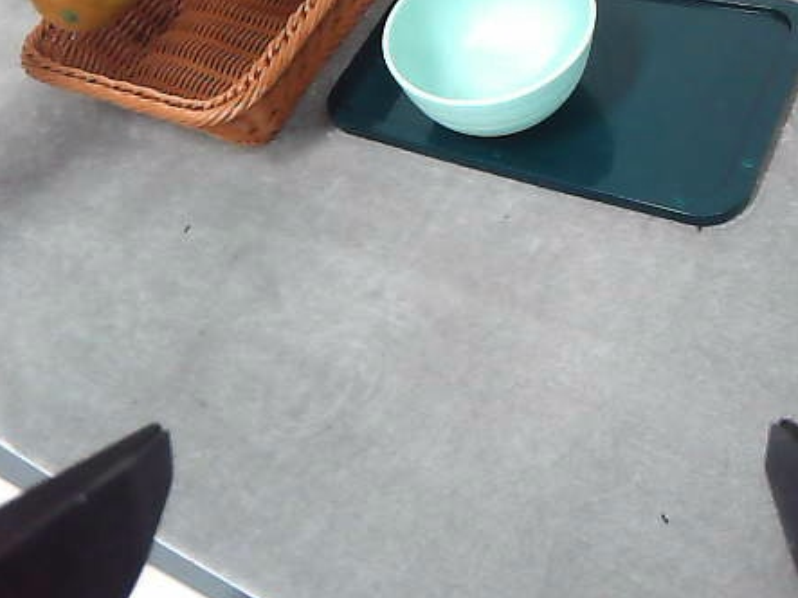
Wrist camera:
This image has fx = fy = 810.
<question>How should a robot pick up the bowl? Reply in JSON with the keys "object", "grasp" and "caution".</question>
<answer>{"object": "bowl", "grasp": "pinch the rim with one finger inside and one outside", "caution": "grip gently and keep it level while lifting"}</answer>
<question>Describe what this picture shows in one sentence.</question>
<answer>A gripper is over a grey surface, with a mint-green bowl on a dark teal tray and a brown woven basket holding a yellowish object near the top.</answer>
<question>Using the camera on the wrist, should the hand be nudged up or down to point right at the bowl near x=490, y=40?</question>
<answer>up</answer>
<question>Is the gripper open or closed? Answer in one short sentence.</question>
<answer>The gripper is open.</answer>
<question>Estimate how much forward motion is left before the fingertips draw even with the bowl near x=490, y=40. In centimeters, please. No need to be exact.</question>
<answer>41</answer>
<question>What lateral correction lines the TCP up with the spot near x=689, y=94? In centimeters, please. No need to be exact.</question>
<answer>13 to the right</answer>
